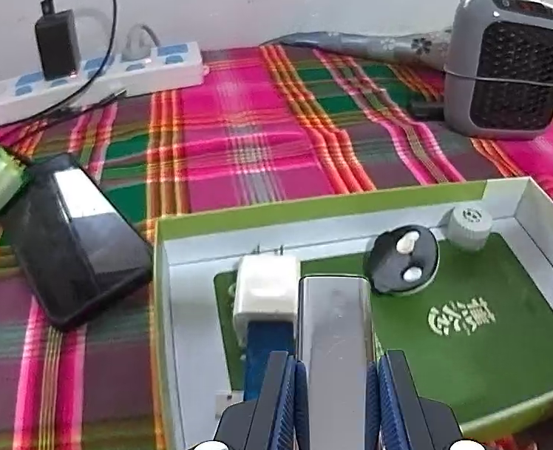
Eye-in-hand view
So how much further back is the point at column 395, row 141 than the point at column 537, row 201, then?
Answer:
Approx. 9.5 centimetres.
Nearer to camera: the point at column 526, row 448, or the point at column 539, row 239?
Answer:
The point at column 526, row 448.
Say the depth of the point at column 297, row 89.
Answer:
Approx. 44.5 centimetres.
Which is closer to where the photo was taken from, the point at column 131, row 47 or the point at column 191, row 280?
Answer:
The point at column 191, row 280.
How much distance lies between the point at column 537, row 201 and the point at column 526, row 448, point to point?
Answer:
Approx. 16.3 centimetres.
